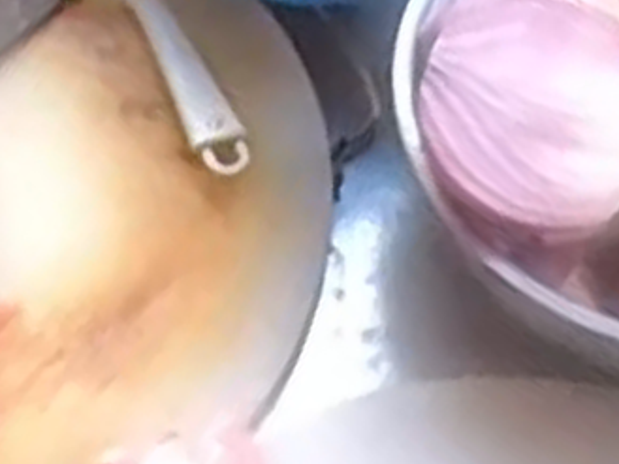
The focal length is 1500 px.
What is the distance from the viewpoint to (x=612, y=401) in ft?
1.962

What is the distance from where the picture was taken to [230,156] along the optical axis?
0.641 m

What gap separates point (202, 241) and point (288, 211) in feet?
0.133

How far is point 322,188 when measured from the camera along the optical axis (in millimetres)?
653

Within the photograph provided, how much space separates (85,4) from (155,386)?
0.661ft

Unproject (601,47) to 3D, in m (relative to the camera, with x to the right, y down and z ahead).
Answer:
(0.107, -0.068, 0.561)

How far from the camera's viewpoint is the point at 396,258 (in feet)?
2.127

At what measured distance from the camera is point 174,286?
621 mm

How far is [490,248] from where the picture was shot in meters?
0.556

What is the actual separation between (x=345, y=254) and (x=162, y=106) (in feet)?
0.356

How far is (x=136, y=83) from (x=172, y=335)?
0.425 feet

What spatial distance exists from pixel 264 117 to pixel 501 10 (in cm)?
14.0

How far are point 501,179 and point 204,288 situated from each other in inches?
5.65

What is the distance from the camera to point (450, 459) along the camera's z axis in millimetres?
586

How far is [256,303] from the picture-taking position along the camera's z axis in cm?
62.5

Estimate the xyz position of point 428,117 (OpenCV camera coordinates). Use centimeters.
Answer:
(4.3, -4.2, 55.2)

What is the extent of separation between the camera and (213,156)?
2.091ft

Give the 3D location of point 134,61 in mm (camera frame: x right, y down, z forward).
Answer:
(-80, -79, 683)
